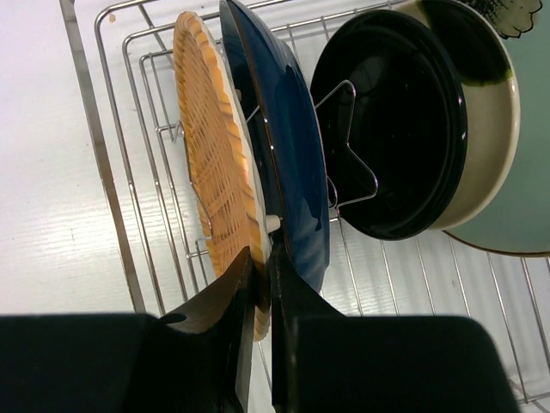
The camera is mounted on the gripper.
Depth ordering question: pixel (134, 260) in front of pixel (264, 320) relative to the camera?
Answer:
no
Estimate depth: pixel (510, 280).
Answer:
about 12.4 inches
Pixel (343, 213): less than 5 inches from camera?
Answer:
no
